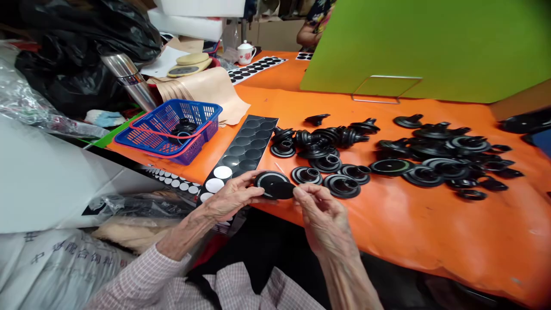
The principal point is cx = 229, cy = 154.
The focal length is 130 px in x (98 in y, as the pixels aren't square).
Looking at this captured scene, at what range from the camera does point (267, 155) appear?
35.6cm

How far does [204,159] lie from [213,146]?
62 mm

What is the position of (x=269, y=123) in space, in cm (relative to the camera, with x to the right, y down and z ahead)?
(12.6, -12.9, 42.0)

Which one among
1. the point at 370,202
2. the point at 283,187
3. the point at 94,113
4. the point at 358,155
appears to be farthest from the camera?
the point at 94,113

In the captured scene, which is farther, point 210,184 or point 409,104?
point 409,104

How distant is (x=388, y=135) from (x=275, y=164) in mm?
378

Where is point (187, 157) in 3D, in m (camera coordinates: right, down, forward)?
(-0.101, 0.010, 0.326)

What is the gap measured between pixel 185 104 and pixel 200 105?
0.05 meters

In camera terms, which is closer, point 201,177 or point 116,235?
point 201,177

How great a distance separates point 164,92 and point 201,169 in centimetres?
31.5

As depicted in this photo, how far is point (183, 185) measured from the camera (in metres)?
0.61

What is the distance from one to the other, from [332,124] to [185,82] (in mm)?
477

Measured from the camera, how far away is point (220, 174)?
1.075 ft

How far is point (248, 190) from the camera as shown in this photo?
0.699 ft

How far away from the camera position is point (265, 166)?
33.7 centimetres

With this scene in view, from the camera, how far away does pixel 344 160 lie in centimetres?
33.9

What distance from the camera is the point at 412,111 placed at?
0.43 metres

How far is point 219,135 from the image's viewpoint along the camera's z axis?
41.7 centimetres

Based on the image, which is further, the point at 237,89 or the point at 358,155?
the point at 237,89

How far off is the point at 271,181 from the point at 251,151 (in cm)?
14.5

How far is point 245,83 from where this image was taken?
0.62 metres

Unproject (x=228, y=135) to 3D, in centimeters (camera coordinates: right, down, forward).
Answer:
(-0.2, -7.9, 41.4)

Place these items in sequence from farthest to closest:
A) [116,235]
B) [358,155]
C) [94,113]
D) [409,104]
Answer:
[116,235] > [409,104] > [94,113] > [358,155]
